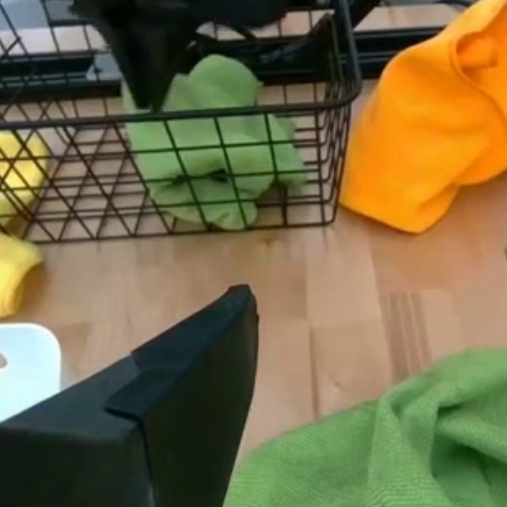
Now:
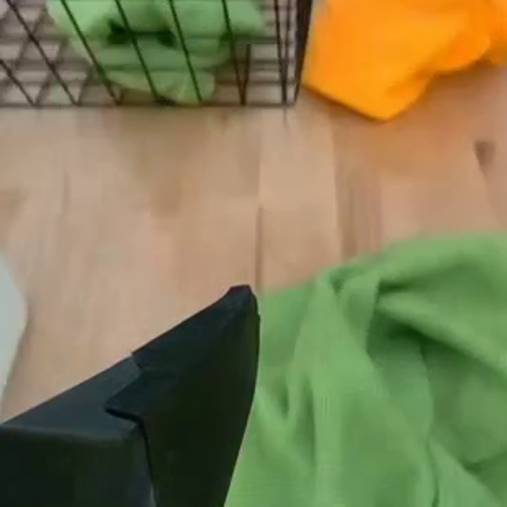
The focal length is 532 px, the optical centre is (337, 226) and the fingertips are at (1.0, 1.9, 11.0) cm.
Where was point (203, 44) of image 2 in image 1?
[251, 181]
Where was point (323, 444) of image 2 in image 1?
out of view
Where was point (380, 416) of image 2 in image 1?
out of view
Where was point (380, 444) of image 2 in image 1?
out of view
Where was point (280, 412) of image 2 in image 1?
out of view
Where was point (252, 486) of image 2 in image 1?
out of view
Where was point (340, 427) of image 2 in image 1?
out of view
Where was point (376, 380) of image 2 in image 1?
[443, 500]
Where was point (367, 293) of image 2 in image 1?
[426, 415]
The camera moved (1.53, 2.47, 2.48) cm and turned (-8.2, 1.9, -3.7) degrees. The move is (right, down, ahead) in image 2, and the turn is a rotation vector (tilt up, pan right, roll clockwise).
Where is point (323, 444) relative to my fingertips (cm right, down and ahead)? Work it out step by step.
Match in image 1: out of view, so can't triangulate
Estimated depth ≈ 17.8 cm
Right of the camera = (x − centre x) × depth / focal length = (323 − 337) × 17.8 / 532 = -0.5 cm
Down from the camera = (y − centre y) × depth / focal length = (444 − 226) × 17.8 / 532 = 7.3 cm
Offset = (right, down, depth) − fingertips = (-0.5, 7.3, 17.8) − (1.0, 1.9, 11.0) = (-1.5, 5.4, 6.8) cm
Between the fingers? no
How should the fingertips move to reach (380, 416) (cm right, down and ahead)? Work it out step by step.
Match in image 1: out of view, so can't triangulate
Estimated depth ≈ 18.2 cm
Right of the camera = (x − centre x) × depth / focal length = (380 − 337) × 18.2 / 532 = 1.5 cm
Down from the camera = (y − centre y) × depth / focal length = (416 − 226) × 18.2 / 532 = 6.5 cm
Offset = (right, down, depth) − fingertips = (1.5, 6.5, 18.2) − (1.0, 1.9, 11.0) = (0.5, 4.6, 7.2) cm
Between the fingers? no
